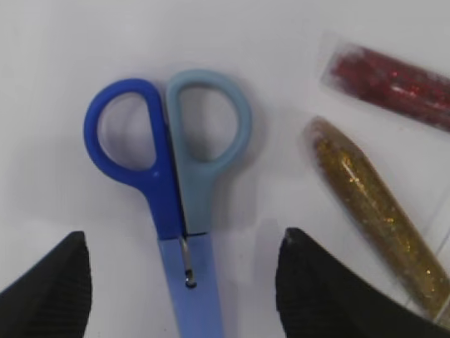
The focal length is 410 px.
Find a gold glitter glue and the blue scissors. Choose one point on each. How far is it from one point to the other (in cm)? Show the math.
Gold glitter glue: pixel (375, 213), depth ≈ 12.8 cm
Blue scissors: pixel (171, 188), depth ≈ 13.5 cm
Gap in the image plane ≈ 6.4 cm
Depth gap = 13.5 − 12.8 = 0.7 cm
Distance = √(gap in the image plane² + depth gap²) = √(6.4² + 0.7²) = 6.4 cm
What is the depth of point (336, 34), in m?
0.125
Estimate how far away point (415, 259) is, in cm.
13.2
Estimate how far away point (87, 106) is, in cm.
13.6
